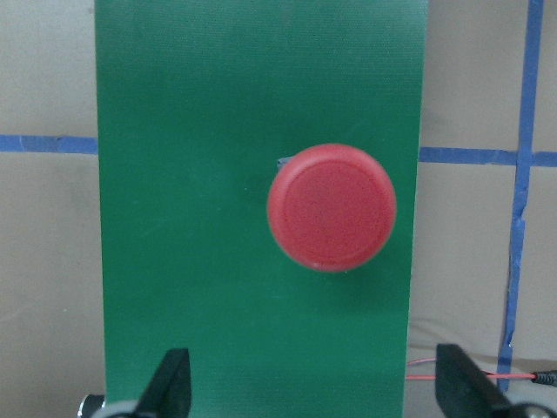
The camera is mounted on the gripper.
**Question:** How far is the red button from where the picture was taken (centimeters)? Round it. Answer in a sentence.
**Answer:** The depth of the red button is 15 cm.

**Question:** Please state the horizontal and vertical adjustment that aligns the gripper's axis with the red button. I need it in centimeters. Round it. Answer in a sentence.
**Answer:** Depth aside, aligning with the red button needs a move of 1 cm to the right and 6 cm up.

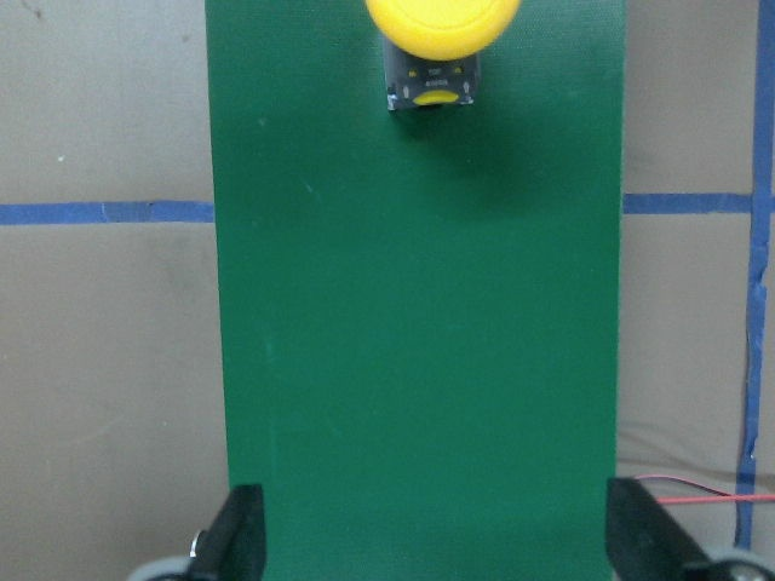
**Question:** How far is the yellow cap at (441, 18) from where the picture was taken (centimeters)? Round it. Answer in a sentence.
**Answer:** The depth of the yellow cap at (441, 18) is 13 cm.

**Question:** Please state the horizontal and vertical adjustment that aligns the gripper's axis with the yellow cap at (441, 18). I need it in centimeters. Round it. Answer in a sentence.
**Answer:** Depth aside, aligning with the yellow cap at (441, 18) needs a move of 0 cm to the right and 12 cm up.

